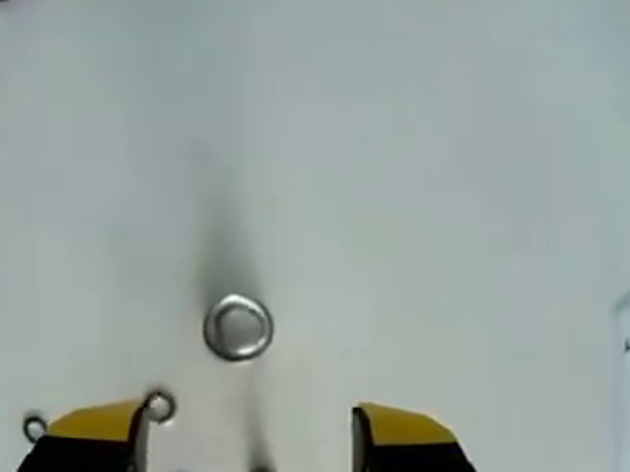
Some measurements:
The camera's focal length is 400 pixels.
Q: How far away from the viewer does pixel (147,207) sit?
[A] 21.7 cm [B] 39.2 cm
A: A
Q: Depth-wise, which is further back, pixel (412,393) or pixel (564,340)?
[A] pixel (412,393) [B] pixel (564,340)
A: B
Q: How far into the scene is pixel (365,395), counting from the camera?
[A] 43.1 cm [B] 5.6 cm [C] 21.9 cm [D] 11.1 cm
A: C
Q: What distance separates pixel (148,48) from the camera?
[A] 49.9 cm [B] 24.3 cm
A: B
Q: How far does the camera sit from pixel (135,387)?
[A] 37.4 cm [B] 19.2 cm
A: B
